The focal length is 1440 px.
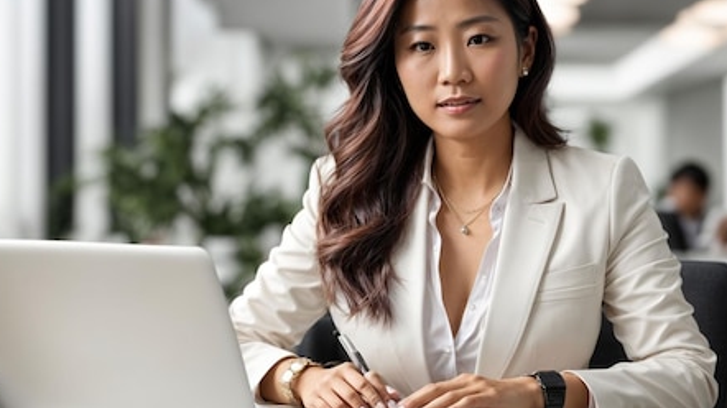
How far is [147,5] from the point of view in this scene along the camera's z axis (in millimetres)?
9686

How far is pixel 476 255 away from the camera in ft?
8.03

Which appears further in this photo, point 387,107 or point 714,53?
point 714,53

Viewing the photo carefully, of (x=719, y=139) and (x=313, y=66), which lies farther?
(x=719, y=139)

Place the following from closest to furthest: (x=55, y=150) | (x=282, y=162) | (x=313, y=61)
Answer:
(x=55, y=150) < (x=313, y=61) < (x=282, y=162)

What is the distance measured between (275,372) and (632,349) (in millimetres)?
559

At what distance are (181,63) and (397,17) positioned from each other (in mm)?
9614

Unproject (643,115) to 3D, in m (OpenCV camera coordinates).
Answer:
(4.63, -1.45, 23.82)

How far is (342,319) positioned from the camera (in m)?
2.42

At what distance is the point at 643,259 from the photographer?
2.29 metres

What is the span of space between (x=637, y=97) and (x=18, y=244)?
72.0ft

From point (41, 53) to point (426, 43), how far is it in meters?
6.06

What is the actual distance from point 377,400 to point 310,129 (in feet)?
24.3

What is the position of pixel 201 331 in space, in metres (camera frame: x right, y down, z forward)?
(-0.19, 0.15, 1.72)

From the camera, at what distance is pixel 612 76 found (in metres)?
23.0

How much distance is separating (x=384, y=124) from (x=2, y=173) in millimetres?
5081

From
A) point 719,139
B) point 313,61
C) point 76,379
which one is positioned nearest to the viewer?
point 76,379

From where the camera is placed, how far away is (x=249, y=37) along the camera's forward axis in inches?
503

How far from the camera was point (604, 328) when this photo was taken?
8.40ft

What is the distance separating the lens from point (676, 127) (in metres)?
22.8

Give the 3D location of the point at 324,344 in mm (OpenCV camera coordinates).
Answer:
(-71, 258, 2645)

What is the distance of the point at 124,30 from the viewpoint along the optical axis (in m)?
9.44

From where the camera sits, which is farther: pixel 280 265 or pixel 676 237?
pixel 676 237
